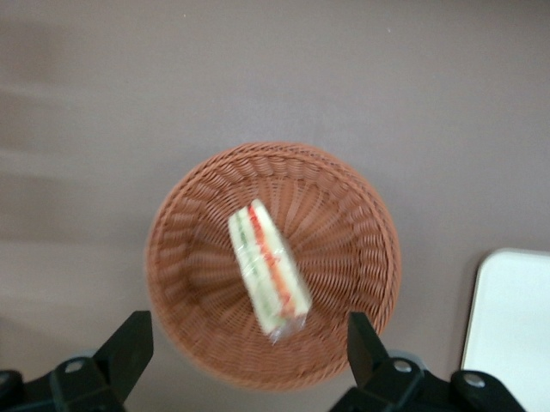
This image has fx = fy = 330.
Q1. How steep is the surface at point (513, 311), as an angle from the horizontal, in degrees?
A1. about 0 deg

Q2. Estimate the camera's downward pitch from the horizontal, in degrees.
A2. about 86 deg

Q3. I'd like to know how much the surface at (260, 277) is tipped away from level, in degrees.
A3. about 32 deg

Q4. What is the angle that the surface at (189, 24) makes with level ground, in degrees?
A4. about 0 deg

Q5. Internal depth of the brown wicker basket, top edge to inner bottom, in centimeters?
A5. about 4.4 centimeters

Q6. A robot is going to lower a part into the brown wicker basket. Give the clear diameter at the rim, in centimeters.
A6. about 27.4 centimeters

